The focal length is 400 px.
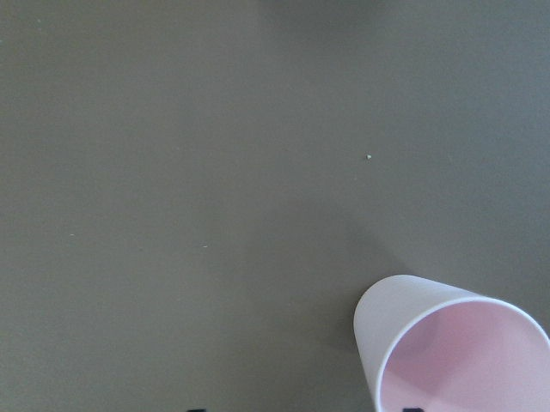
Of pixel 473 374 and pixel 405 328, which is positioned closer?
pixel 405 328

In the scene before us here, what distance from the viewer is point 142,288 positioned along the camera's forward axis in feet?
0.78

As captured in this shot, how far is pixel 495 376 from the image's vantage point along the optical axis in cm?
20.1

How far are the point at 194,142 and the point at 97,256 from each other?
8.8 cm

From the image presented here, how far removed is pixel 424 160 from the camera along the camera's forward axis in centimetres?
23.9

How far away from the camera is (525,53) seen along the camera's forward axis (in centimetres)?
23.7

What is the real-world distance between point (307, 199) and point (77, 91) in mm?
146

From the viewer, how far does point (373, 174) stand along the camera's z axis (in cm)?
23.8

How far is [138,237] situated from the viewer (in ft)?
0.77

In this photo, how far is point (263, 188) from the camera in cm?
23.6

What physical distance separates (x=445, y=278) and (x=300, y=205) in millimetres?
100

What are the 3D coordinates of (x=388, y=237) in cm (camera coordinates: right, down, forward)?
(6.8, 1.7, 24.1)

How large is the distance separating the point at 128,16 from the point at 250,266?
16.0cm

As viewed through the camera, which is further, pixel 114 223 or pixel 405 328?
pixel 114 223

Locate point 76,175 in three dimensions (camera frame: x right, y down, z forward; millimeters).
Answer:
(-115, -19, 232)

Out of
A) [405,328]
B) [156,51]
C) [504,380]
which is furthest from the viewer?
[156,51]

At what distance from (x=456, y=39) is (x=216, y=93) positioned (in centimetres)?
14.5

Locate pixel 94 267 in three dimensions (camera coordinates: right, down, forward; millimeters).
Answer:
(-107, 35, 236)

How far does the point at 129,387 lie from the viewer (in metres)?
0.24

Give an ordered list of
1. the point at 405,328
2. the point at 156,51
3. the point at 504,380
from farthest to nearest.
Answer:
1. the point at 156,51
2. the point at 504,380
3. the point at 405,328

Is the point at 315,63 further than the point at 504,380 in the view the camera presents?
Yes

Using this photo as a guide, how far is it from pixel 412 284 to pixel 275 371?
9.9cm

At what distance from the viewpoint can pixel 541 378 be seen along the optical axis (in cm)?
17.9
